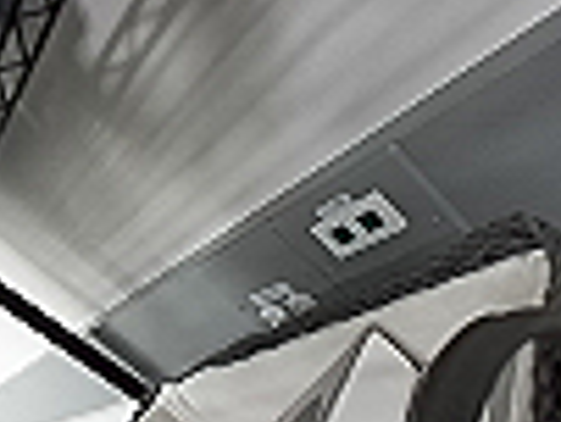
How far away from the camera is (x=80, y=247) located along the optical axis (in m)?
0.618

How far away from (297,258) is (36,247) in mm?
440

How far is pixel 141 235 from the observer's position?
0.545m

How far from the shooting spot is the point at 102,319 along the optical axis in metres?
0.663

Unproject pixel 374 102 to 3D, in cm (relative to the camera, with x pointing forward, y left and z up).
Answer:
(31.4, -6.2, 7.1)

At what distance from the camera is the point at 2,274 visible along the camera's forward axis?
770 millimetres

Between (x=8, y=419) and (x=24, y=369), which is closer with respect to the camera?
(x=24, y=369)

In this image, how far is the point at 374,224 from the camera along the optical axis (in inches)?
12.36

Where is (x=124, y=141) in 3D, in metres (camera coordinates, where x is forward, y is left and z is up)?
(0.454, 0.138, 0.062)

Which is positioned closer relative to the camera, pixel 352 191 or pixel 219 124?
pixel 352 191

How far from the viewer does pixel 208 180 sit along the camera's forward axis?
43.8 centimetres

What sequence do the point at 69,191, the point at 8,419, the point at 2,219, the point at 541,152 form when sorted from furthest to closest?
the point at 8,419, the point at 2,219, the point at 69,191, the point at 541,152

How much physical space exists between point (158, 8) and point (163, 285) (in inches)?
10.85

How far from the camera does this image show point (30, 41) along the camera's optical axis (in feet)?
1.306

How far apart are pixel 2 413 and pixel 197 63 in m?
1.225

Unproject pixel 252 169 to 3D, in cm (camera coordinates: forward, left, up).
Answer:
(40.4, 2.2, 3.4)

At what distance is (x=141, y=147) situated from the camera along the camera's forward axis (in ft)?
1.474

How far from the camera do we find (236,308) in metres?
0.469

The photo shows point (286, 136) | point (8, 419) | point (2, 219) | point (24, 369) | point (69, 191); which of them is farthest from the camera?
point (8, 419)

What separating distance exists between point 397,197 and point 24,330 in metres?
0.790

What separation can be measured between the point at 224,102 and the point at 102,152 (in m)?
0.166

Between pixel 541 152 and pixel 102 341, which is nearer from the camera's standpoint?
pixel 541 152

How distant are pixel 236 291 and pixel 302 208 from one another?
146mm
